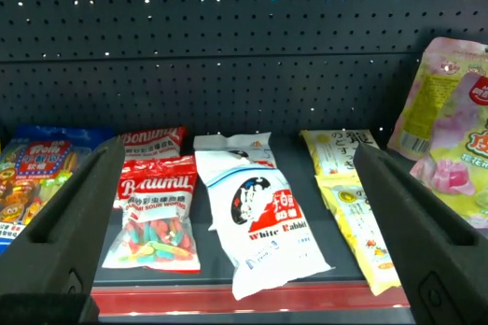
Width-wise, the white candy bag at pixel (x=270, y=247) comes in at 0.116 m.
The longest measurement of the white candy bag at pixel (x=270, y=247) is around 0.181 m.
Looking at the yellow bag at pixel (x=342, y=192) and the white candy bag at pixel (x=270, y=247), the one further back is the yellow bag.
